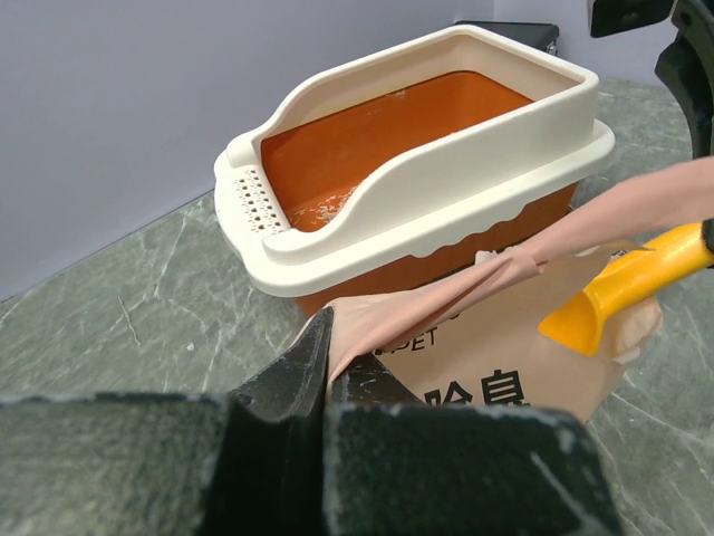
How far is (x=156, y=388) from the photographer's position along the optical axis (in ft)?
1.470

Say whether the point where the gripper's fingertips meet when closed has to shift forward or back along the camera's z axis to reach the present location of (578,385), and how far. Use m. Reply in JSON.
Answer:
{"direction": "forward", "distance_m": 0.048}

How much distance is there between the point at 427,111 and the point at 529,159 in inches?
9.82

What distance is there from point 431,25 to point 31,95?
66.8cm

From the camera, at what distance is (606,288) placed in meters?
0.200

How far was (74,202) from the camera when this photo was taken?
610 mm

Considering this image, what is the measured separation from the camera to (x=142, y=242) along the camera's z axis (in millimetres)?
633

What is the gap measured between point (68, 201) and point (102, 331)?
21.1cm

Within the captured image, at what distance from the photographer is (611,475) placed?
317 millimetres

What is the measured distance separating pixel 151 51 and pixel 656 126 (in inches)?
27.61

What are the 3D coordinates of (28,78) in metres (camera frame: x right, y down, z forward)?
(-0.390, -0.229, 0.515)

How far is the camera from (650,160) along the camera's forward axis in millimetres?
557

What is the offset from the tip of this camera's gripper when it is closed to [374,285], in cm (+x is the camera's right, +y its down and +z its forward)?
(2.4, -0.4, 28.1)

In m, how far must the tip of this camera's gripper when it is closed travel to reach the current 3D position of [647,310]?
0.157

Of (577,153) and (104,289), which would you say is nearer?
(577,153)

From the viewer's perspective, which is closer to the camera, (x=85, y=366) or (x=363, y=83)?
(x=85, y=366)

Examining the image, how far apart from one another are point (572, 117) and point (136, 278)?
545mm

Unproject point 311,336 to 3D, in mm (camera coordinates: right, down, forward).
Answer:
(-12, 18, 118)

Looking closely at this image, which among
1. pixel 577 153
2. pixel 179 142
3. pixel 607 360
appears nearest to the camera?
pixel 607 360

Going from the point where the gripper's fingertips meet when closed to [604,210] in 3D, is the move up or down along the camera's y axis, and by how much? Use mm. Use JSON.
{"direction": "up", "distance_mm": 36}

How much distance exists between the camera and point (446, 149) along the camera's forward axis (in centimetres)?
36.0

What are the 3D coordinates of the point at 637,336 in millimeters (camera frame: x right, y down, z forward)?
(135, 31, 207)

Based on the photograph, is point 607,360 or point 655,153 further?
point 655,153

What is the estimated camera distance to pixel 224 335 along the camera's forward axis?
0.482 m

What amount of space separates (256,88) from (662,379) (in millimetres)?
647

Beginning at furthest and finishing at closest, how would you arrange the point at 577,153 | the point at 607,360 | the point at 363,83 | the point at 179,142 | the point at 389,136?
1. the point at 179,142
2. the point at 389,136
3. the point at 363,83
4. the point at 577,153
5. the point at 607,360

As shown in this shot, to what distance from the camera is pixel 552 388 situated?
0.619 feet
